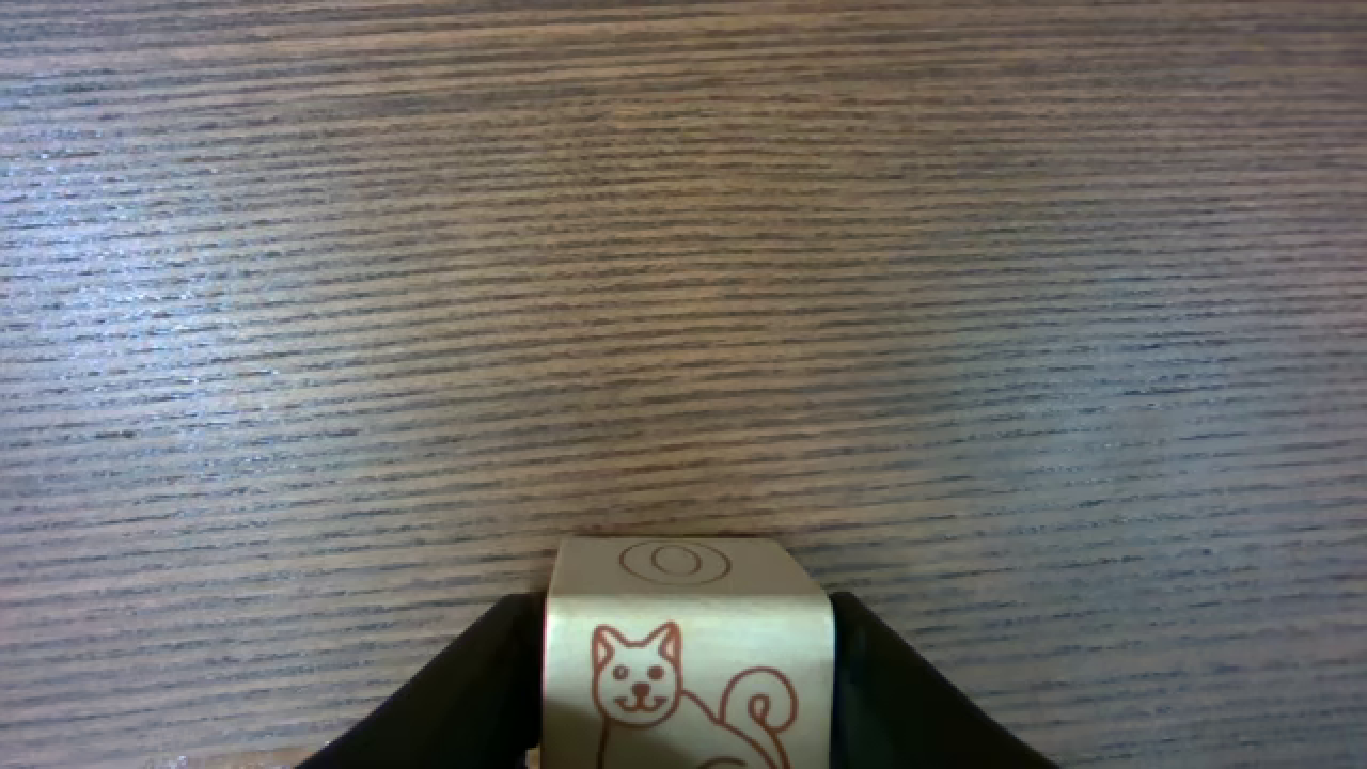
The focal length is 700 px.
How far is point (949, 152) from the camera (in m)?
0.11
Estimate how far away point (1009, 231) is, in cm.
10.7
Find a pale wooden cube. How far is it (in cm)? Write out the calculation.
Pixel: (690, 626)
Edges: (545, 653), (831, 653)
Span in pixels = 831 − 545 = 286 px
Real span ≈ 3.0 cm
Distance from the camera = focal length × real span / span in pixels = 700 × 3.0 / 286 = 7.3 cm
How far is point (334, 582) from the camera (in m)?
0.10
